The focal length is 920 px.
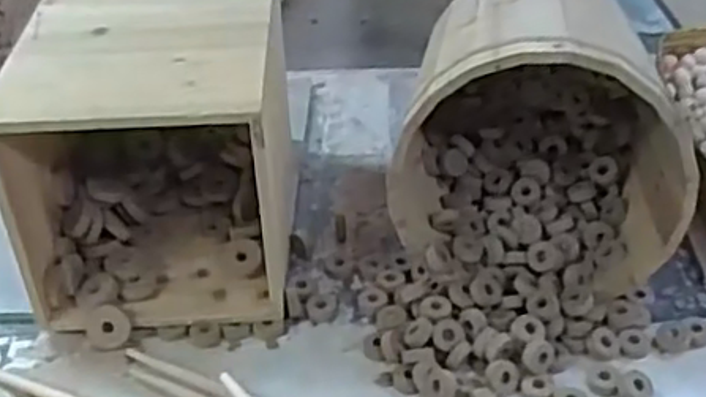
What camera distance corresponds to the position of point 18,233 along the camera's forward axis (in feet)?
2.277

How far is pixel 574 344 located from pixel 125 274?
367 millimetres

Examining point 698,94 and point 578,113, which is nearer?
point 578,113

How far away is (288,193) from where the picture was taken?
845 millimetres

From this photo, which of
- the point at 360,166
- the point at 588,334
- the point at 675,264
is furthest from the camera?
the point at 360,166

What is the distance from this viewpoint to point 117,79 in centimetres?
67.2

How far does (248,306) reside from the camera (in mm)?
754

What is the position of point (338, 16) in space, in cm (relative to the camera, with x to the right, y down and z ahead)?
(-3.7, -47.5, 242.8)

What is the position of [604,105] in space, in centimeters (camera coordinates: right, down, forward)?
(22.5, -8.3, 82.5)

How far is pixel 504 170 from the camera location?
80.7 centimetres

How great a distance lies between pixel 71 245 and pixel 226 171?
15.3cm

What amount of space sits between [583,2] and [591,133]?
0.421 feet

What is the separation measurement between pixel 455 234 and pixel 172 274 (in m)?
0.240

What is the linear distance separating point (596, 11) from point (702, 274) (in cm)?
23.7

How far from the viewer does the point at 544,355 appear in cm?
68.9

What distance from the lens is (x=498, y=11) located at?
2.397 ft

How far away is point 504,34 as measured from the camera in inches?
26.47

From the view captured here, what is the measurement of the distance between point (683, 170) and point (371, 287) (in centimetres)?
26.8

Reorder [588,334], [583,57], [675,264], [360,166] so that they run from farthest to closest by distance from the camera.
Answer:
1. [360,166]
2. [675,264]
3. [588,334]
4. [583,57]

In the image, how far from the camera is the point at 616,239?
0.758 meters

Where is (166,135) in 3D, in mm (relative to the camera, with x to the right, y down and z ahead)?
(-171, -58, 848)

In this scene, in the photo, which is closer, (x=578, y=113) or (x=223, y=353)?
(x=223, y=353)

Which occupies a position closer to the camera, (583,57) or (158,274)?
(583,57)
